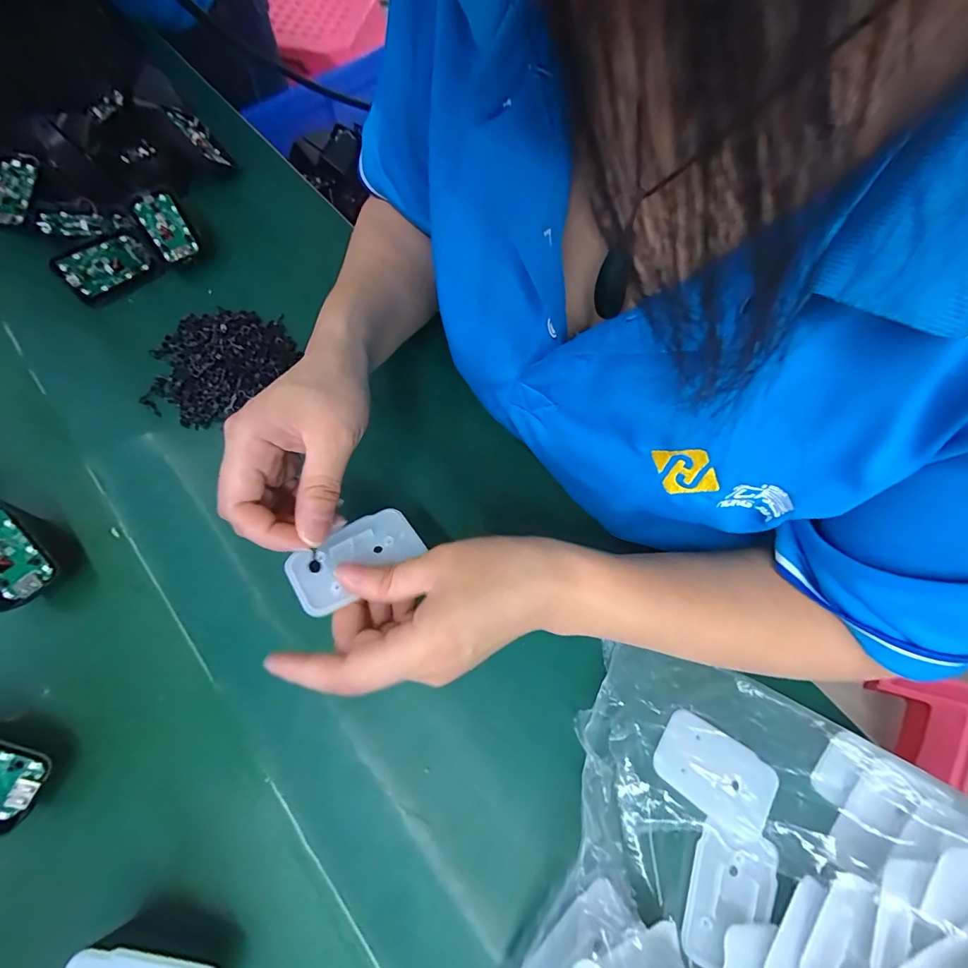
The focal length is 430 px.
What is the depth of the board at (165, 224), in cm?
37.9
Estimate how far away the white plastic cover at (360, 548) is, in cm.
23.7
